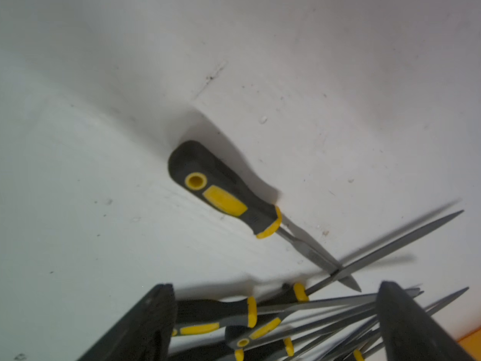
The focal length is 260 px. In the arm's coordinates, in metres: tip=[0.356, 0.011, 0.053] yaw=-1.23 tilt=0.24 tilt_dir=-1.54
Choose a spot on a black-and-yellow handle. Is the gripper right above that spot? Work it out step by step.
Black-and-yellow handle: pixel (196, 169)
Where the gripper would land: (262, 223)
Offset right in the picture: about -0.025 m
Offset up in the picture: about 0.037 m
Picture right, in the arm's axes = (cos(yaw), sin(yaw)) = (cos(-1.23), sin(-1.23)) = (0.334, -0.942)
Picture up, in the arm's axes = (-sin(yaw), cos(yaw)) = (0.942, 0.334)
Move = offset right * picture right + offset up * picture up = -0.025 * (0.334, -0.942) + 0.037 * (0.942, 0.334) = (0.027, 0.036) m
New position = tip + move = (0.356, 0.011) + (0.027, 0.036) = (0.383, 0.047) m
Length of the move = sqrt(0.027^2 + 0.036^2) = 0.045 m
Lined up (within 0.02 m)? 0.045 >= 0.02, so no
